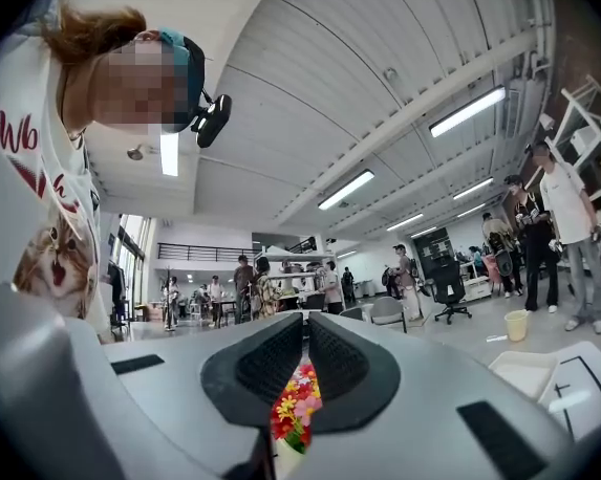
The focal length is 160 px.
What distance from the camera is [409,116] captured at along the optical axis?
54.70 inches

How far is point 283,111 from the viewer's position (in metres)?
1.504

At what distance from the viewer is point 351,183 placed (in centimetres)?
238.8

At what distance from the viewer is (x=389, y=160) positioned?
242.9cm

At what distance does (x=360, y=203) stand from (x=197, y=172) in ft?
11.916

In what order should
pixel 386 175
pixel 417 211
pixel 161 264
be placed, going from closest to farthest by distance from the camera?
pixel 386 175, pixel 161 264, pixel 417 211

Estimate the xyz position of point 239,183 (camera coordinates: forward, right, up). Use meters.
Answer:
(2.623, -1.086, 0.990)

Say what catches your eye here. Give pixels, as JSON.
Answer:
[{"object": "tray", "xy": [531, 372]}, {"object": "flowers", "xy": [296, 402]}]

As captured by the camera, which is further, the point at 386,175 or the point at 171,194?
the point at 386,175

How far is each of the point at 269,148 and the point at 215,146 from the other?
0.732 m

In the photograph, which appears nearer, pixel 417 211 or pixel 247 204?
pixel 247 204

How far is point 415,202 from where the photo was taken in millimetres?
4076

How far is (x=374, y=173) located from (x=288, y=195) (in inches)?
70.32

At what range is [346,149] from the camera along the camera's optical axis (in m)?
2.150

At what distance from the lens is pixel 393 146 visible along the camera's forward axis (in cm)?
210.2

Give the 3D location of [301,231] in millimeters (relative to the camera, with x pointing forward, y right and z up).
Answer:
(4505, 29, 255)

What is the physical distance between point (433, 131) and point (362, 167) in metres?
1.332

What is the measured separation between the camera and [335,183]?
9.879ft
